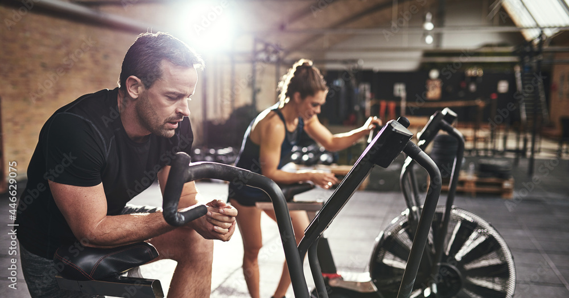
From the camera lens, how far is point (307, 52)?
16.3 meters

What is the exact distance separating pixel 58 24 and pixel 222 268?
5.84 metres

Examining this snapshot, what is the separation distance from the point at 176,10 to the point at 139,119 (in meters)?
8.60

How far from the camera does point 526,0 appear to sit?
13617 millimetres

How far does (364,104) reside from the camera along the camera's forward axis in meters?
11.0

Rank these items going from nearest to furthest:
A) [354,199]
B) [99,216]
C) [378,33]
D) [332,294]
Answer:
[99,216]
[332,294]
[354,199]
[378,33]

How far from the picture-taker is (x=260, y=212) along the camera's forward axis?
220cm

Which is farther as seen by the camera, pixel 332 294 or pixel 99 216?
pixel 332 294

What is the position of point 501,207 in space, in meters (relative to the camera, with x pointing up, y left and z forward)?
(-0.76, -2.78, 5.12)

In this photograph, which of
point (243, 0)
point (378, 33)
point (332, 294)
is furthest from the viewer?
point (378, 33)

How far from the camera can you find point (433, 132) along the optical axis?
6.05ft

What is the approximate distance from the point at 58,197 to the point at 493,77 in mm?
18595

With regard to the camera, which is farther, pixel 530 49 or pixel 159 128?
pixel 530 49

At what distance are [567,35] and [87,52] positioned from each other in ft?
54.4

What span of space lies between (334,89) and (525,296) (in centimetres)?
634

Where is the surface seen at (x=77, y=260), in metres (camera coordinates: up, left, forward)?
(-0.30, 0.55, 1.06)

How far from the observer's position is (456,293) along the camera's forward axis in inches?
80.1

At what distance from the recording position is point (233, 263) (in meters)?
3.23

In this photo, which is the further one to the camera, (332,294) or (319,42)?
(319,42)

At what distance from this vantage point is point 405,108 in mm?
17312

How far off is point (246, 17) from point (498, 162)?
7670 mm

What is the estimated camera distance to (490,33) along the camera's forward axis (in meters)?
16.9

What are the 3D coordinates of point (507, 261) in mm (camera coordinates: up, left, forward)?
(-550, -1094, 1956)
